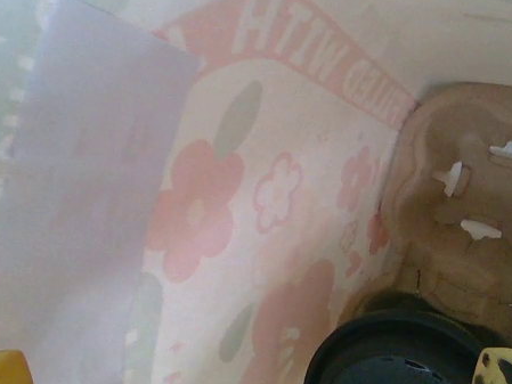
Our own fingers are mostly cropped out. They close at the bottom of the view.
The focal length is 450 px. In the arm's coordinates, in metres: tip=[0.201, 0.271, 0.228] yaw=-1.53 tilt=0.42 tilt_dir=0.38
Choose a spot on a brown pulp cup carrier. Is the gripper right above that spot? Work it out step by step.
Brown pulp cup carrier: pixel (498, 194)
Spot straight below the gripper: (296, 235)
Offset right in the picture ≈ 0.126 m
Offset up in the picture ≈ 0.027 m
Picture right, in the arm's axes = (cos(yaw), sin(yaw)) = (cos(-1.53), sin(-1.53)) = (0.041, -0.999)
Picture up, in the arm's axes = (-sin(yaw), cos(yaw)) = (0.999, 0.041)
Move = offset right × picture right + offset up × picture up = 0.126 × (0.041, -0.999) + 0.027 × (0.999, 0.041) = (0.032, -0.125) m
Target = tip + move = (0.201, 0.271) + (0.032, -0.125) = (0.233, 0.146) m
Length of the move = √(0.032² + (-0.125)²) = 0.129 m
Lined up (within 0.02 m)? 0.129 ≥ 0.02, so no
